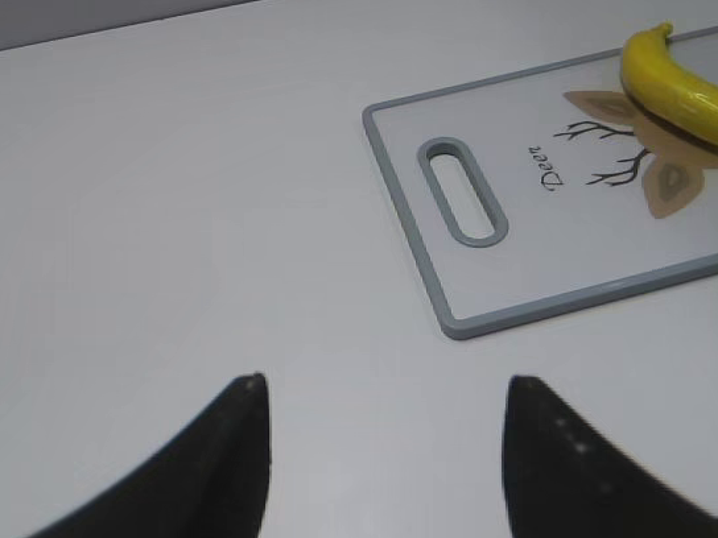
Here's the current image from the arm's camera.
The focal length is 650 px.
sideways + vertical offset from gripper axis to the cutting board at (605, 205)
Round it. Right by 15 cm / down by 5 cm.
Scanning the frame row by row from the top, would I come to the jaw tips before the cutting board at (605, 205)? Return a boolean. False.
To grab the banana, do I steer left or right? Right.
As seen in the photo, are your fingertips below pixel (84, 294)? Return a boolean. True.
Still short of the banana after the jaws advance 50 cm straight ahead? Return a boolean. False
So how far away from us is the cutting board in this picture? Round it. 44 cm.
